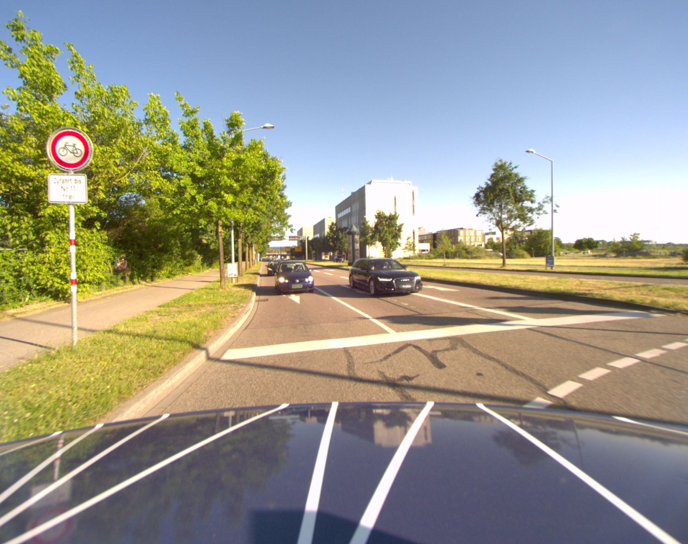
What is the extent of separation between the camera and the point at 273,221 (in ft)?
127

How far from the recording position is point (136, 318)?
7698 mm

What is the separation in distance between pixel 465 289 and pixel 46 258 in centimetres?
1562

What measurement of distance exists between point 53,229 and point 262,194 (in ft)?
23.7

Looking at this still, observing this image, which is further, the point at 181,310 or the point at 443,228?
the point at 443,228

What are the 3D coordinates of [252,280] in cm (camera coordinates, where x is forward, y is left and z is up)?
(2017, 665, -58)

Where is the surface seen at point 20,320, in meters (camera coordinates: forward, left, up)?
(7.45, 8.82, -1.31)

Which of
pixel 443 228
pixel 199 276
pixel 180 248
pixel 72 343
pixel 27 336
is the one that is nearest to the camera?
pixel 72 343

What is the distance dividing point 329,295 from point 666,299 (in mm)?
10472

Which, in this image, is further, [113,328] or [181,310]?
[181,310]

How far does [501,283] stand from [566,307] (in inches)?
185

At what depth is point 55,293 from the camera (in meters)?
9.23

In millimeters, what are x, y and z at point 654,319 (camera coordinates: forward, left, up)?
(6466, -6834, -1048)

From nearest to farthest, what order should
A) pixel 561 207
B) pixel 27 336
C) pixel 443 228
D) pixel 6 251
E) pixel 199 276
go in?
pixel 27 336 < pixel 6 251 < pixel 199 276 < pixel 561 207 < pixel 443 228

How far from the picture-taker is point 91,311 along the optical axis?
28.5 ft

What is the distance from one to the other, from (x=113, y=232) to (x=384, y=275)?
42.5ft

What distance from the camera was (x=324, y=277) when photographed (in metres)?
21.8

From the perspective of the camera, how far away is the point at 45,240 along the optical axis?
8.65 meters

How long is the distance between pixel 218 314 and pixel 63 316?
4.42 metres

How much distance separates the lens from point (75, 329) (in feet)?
21.6

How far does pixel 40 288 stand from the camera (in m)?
8.84

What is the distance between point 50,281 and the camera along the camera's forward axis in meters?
8.94
